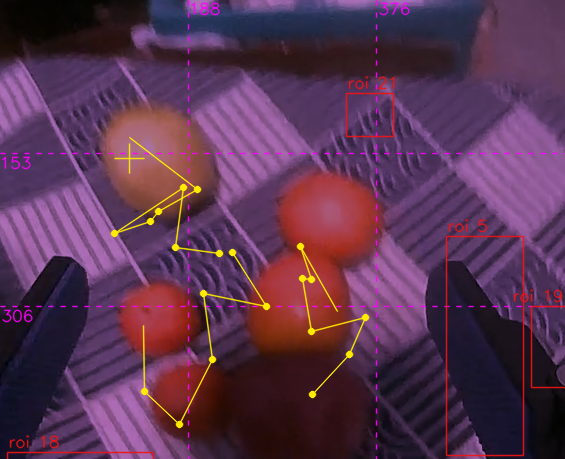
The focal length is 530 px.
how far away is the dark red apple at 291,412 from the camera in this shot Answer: 0.237 metres
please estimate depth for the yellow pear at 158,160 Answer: 0.315 metres
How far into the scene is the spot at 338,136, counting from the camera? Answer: 0.373 metres
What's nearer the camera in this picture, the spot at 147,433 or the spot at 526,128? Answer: the spot at 147,433
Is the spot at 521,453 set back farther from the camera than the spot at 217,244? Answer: no
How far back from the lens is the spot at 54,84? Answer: 0.398 metres
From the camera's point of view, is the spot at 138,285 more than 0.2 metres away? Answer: yes
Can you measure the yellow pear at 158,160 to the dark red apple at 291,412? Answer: 0.170 metres
